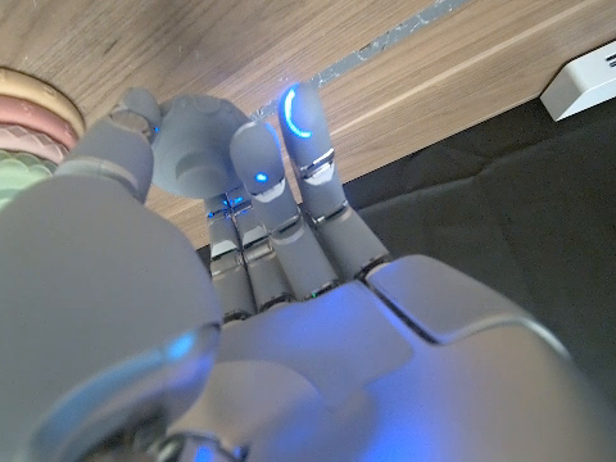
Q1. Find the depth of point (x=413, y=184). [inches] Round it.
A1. Roughly 20 in.

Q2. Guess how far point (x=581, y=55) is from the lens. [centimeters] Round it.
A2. Roughly 42 cm.

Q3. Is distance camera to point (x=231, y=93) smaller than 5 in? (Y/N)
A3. N.

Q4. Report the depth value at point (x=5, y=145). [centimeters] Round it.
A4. Roughly 16 cm.

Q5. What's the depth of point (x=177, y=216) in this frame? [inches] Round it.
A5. Roughly 17 in.

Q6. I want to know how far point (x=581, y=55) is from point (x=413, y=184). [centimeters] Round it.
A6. Roughly 23 cm.

